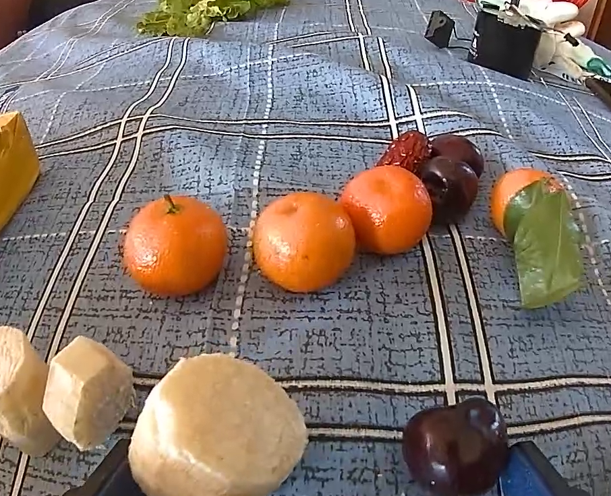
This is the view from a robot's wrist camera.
depth to the red date at <407, 149> = 17.6 cm
farther object (the spot at pixel <302, 211> | the pale peeled chunk at <215, 439>) = The spot at pixel <302, 211>
the spot at pixel <405, 1> → the red date at <407, 149> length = 39.1 cm
relative depth the spot at pixel <141, 91> wrt the spot at pixel <153, 464> = 18.6 cm
the spot at pixel <454, 50> or the dark plum at <454, 447> farther away = The spot at pixel <454, 50>
point-to-point distance the dark plum at <454, 447>–the pale peeled chunk at <215, 439> = 5.8 cm
